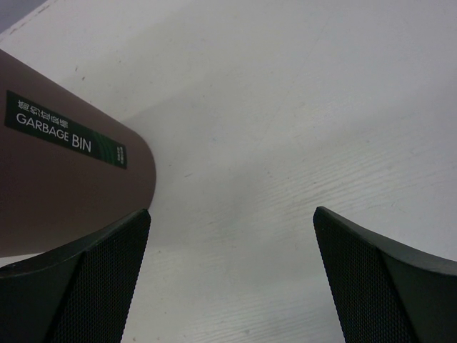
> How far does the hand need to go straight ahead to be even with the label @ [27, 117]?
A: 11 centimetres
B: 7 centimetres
B
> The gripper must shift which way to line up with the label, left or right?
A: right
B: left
B
